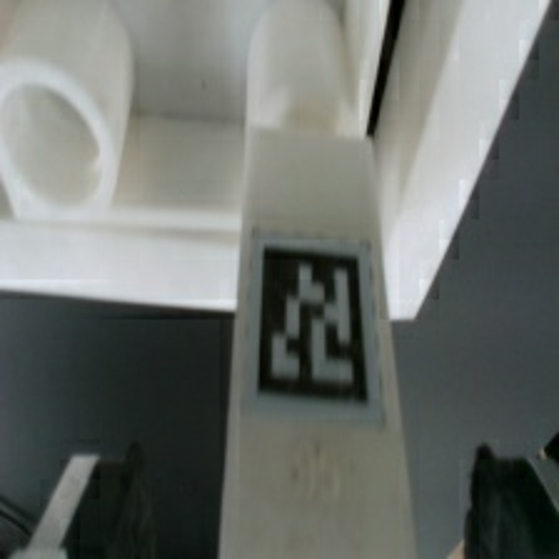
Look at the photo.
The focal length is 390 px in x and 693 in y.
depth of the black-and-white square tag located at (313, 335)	7.9 cm
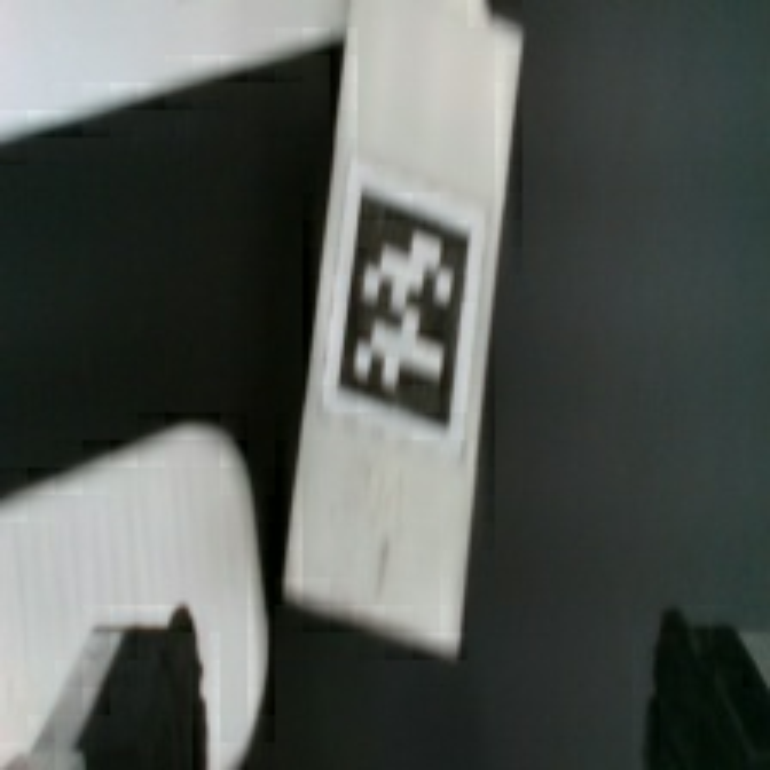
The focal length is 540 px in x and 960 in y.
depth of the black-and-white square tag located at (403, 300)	9.4 cm
